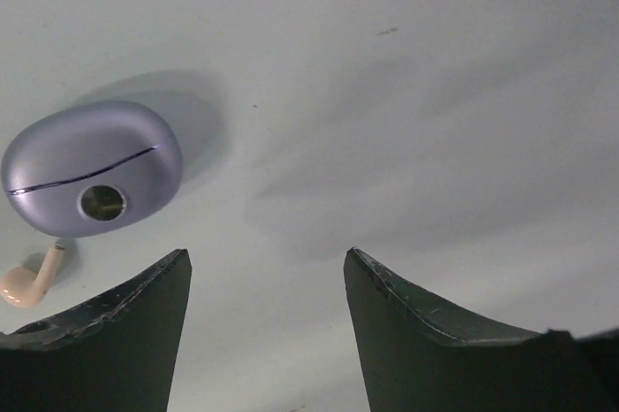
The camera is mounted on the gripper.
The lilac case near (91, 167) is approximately 6 cm in width.
